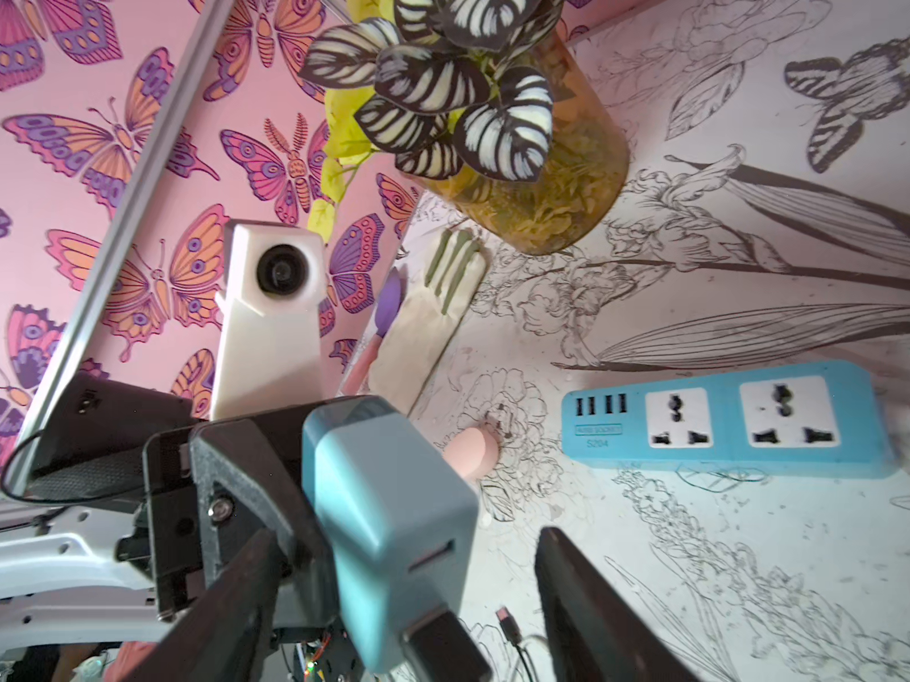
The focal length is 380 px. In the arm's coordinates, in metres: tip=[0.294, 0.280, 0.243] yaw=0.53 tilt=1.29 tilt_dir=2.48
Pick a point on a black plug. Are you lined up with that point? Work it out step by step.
Black plug: at (437, 640)
Going straight down, the gripper lands at: (408, 553)
Offset right in the picture: about 0.004 m
Offset up in the picture: about -0.016 m
Picture right, in the arm's axes = (cos(yaw), sin(yaw)) = (cos(0.53), sin(0.53)) = (0.863, 0.506)
Picture up, in the arm's axes = (-sin(yaw), cos(yaw)) = (-0.506, 0.863)
Move = offset right * picture right + offset up * picture up = 0.004 * (0.863, 0.506) + (-0.016) * (-0.506, 0.863) = (0.012, -0.012) m
Target = tip + move = (0.294, 0.280) + (0.012, -0.012) = (0.306, 0.268) m
Length of the move = sqrt(0.012^2 + (-0.012)^2) = 0.017 m
Lined up (within 0.02 m)? 0.017 < 0.02, so yes
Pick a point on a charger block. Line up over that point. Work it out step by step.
Charger block: at (390, 519)
Going straight down, the gripper lands at: (408, 553)
Offset right in the picture: about 0.015 m, after correcting for the viewing angle (in raw pixels, the point is left of the landing spot)
Offset up in the picture: about 0.002 m
Picture right, in the arm's axes = (cos(yaw), sin(yaw)) = (cos(0.53), sin(0.53)) = (0.863, 0.506)
Picture up, in the arm's axes = (-sin(yaw), cos(yaw)) = (-0.506, 0.863)
Move = offset right * picture right + offset up * picture up = 0.015 * (0.863, 0.506) + 0.002 * (-0.506, 0.863) = (0.012, 0.009) m
Target = tip + move = (0.294, 0.280) + (0.012, 0.009) = (0.306, 0.289) m
Length of the move = sqrt(0.012^2 + 0.009^2) = 0.015 m
Lined up already (within 0.02 m)? 0.015 < 0.02, so yes
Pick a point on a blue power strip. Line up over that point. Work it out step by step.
Blue power strip: at (725, 420)
Going straight down, the gripper lands at: (408, 553)
Offset right in the picture: about 0.038 m
Offset up in the picture: about 0.079 m
Picture right, in the arm's axes = (cos(yaw), sin(yaw)) = (cos(0.53), sin(0.53)) = (0.863, 0.506)
Picture up, in the arm's axes = (-sin(yaw), cos(yaw)) = (-0.506, 0.863)
Move = offset right * picture right + offset up * picture up = 0.038 * (0.863, 0.506) + 0.079 * (-0.506, 0.863) = (-0.007, 0.087) m
Target = tip + move = (0.294, 0.280) + (-0.007, 0.087) = (0.287, 0.367) m
Length of the move = sqrt((-0.007)^2 + 0.087^2) = 0.087 m
Lined up already (within 0.02 m)? 0.087 >= 0.02, so no
